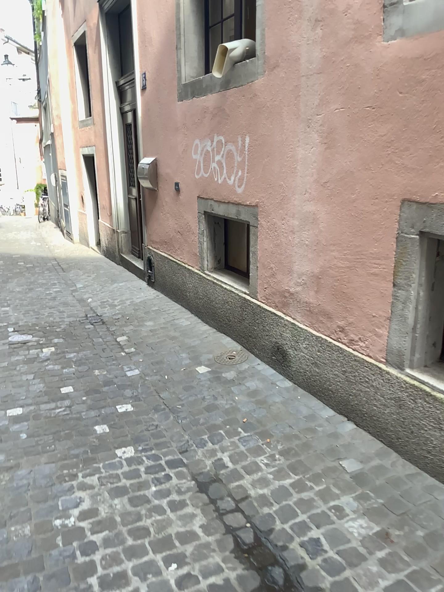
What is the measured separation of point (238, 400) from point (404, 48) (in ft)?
6.68

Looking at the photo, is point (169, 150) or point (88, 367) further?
point (169, 150)

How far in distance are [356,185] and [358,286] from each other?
0.51 metres

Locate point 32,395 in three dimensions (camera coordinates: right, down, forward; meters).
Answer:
(-1.21, 0.68, 3.14)

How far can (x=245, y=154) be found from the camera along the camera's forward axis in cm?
342

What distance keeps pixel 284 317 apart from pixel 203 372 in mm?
700

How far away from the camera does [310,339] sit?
297cm

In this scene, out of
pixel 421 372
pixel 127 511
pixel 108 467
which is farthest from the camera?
pixel 108 467

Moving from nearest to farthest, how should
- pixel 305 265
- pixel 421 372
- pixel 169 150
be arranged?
pixel 421 372 < pixel 305 265 < pixel 169 150

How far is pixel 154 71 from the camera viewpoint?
482 centimetres

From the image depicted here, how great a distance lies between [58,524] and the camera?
1989mm

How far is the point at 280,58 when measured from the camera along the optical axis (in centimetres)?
288

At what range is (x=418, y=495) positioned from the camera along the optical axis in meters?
2.07

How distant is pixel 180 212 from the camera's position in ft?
15.1

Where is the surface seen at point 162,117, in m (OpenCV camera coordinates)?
(-0.58, -1.68, 4.81)

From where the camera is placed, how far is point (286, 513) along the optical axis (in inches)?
80.7

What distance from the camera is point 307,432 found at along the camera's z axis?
2.59 metres

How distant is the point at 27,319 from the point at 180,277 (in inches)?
60.1

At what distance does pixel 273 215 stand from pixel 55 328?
2.42 meters

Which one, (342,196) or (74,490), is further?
(342,196)

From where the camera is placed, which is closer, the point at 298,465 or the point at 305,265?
the point at 298,465

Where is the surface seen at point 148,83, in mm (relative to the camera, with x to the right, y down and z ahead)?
(-731, -2063, 4918)

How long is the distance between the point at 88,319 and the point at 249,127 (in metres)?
2.48
